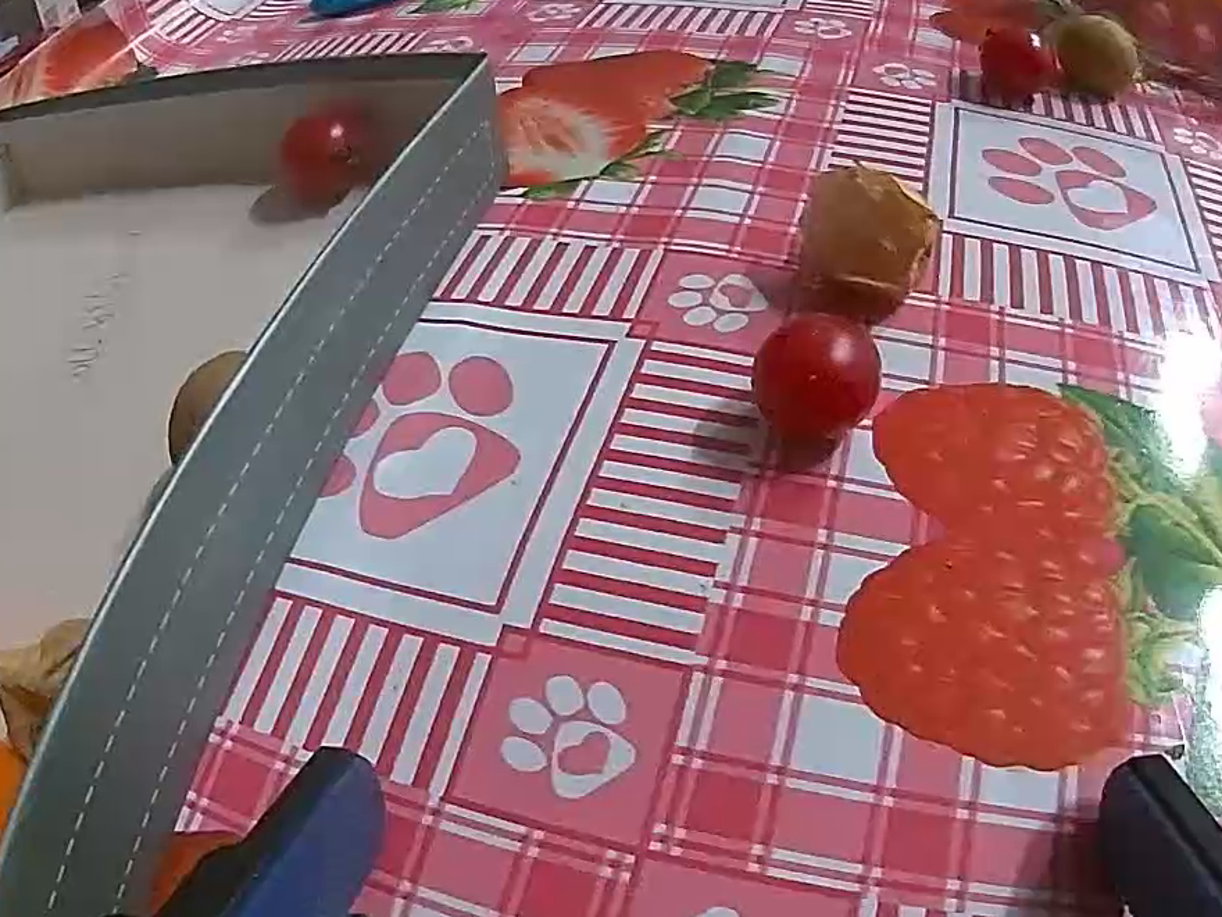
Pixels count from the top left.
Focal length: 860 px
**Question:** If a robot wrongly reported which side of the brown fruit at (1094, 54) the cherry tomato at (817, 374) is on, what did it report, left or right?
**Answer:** right

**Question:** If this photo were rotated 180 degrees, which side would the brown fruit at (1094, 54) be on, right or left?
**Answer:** left

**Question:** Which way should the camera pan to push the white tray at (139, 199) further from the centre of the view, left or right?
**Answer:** right

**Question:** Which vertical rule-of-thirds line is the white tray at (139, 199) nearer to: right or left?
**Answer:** left

